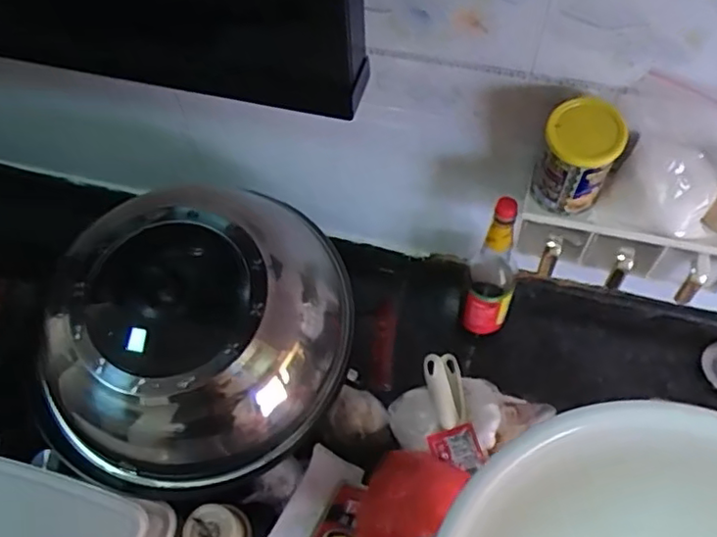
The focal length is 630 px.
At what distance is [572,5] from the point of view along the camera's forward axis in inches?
21.87

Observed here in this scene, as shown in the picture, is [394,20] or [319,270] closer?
[394,20]

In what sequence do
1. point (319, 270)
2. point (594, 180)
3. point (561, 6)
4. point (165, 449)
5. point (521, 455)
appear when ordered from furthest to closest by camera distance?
point (319, 270)
point (165, 449)
point (594, 180)
point (561, 6)
point (521, 455)

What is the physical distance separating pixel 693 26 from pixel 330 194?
19.73 inches

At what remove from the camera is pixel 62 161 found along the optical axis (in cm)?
104.4

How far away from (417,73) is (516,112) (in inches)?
4.67

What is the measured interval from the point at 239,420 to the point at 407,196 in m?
0.379

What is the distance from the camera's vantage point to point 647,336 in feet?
3.055

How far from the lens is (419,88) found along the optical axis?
700mm

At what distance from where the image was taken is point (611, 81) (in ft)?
2.057

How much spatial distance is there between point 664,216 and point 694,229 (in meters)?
0.047

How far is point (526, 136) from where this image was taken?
727 mm

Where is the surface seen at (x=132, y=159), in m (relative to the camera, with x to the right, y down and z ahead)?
(-0.347, -0.168, 0.963)

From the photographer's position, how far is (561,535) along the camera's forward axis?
0.403 metres

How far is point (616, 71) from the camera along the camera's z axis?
612mm

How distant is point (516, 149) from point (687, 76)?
0.200 m

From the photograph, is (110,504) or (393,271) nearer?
(110,504)

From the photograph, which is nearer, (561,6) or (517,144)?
(561,6)

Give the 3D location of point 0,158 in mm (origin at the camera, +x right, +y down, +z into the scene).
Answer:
(-623, -192, 1089)

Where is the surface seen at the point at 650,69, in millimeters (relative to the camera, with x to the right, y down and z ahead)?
(281, -191, 601)

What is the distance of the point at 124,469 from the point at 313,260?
1.119 ft

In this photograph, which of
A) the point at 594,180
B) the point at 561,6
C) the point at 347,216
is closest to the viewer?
the point at 561,6

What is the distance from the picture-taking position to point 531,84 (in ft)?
2.134
